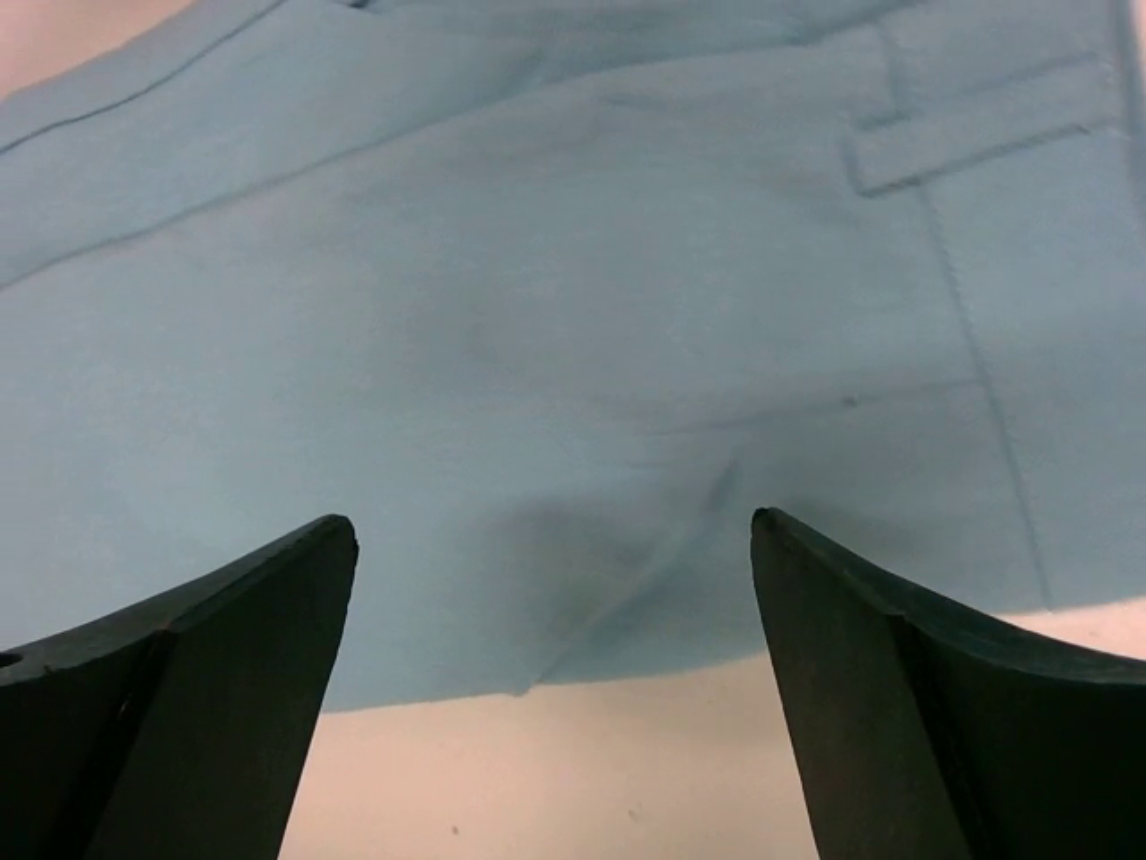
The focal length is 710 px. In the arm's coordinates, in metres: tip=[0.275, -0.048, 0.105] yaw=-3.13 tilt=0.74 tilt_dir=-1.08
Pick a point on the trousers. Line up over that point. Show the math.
Trousers: pixel (538, 269)
Spot straight below the gripper: (658, 442)
Gap right in the image ~ -0.038 m
Gap up in the image ~ 0.052 m
Image right, in the arm's axes = (cos(yaw), sin(yaw)) = (cos(-3.13), sin(-3.13)) = (-1.000, -0.012)
Image up, in the arm's axes = (-sin(yaw), cos(yaw)) = (0.012, -1.000)
Move = gap right * image right + gap up * image up = -0.038 * (-1.000, -0.012) + 0.052 * (0.012, -1.000) = (0.039, -0.052) m
Target = tip + move = (0.275, -0.048) + (0.039, -0.052) = (0.314, -0.100) m
Length of the move = sqrt(0.039**2 + (-0.052)**2) = 0.065 m
Already lined up (within 0.02 m)? 0.065 >= 0.02, so no
